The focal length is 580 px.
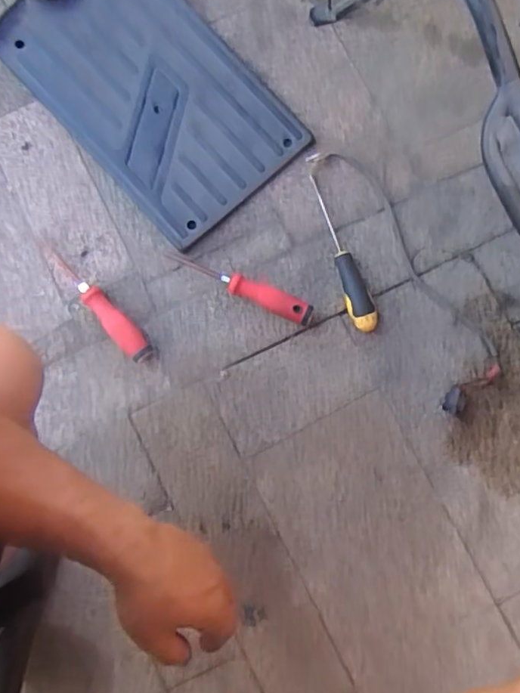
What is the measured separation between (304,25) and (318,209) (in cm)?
27.6

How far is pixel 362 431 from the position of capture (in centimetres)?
75.5

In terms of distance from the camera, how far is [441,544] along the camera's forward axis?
29.49 inches

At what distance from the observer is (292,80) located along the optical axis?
2.602ft

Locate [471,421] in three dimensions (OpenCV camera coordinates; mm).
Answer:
(275, 97, 755)

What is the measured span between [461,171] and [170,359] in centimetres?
47.3

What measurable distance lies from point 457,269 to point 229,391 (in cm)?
34.6

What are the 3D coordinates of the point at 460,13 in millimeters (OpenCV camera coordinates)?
(291, -482, 789)

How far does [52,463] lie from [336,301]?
449 millimetres

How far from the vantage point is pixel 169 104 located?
2.531ft

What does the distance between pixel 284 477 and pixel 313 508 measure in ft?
0.170

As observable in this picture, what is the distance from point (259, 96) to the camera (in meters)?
0.776

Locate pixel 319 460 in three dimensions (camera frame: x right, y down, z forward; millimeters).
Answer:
(76, 144, 754)

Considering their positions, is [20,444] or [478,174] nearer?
[20,444]

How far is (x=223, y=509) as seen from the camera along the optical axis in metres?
0.749

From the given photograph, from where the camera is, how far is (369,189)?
2.526 ft

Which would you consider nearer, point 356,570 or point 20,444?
point 20,444

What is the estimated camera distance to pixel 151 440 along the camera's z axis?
2.472ft

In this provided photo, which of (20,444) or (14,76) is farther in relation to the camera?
(14,76)

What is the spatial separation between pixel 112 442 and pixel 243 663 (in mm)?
307

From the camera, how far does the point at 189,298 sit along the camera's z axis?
30.26 inches
